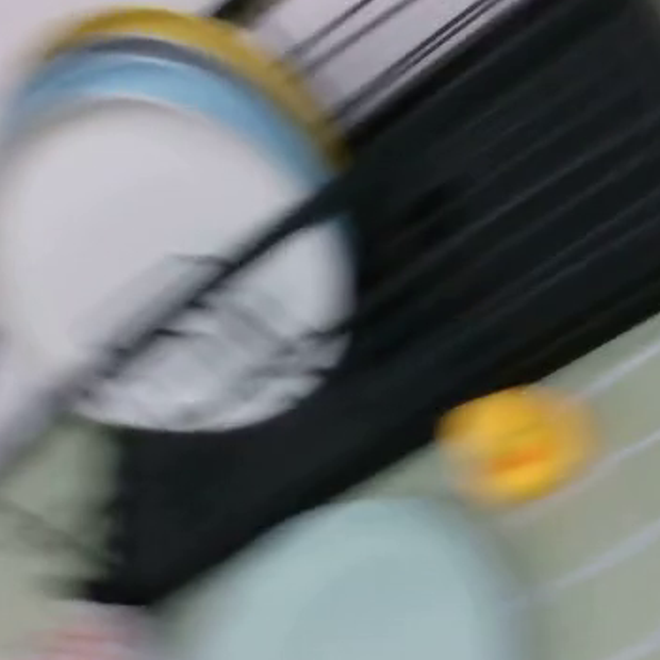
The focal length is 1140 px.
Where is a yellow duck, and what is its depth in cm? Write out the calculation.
Position in the image: (517, 444)
Edges: (500, 391), (536, 496)
Apparent span = √((536 − 500)² + (496 − 391)²) = 111 px
Real span ≈ 4.4 cm
Depth = focal length × real span ÷ apparent span = 1140 × 4.4 ÷ 111 = 45.2 cm
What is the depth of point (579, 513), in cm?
43.6
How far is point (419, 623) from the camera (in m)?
0.47
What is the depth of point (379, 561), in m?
0.50
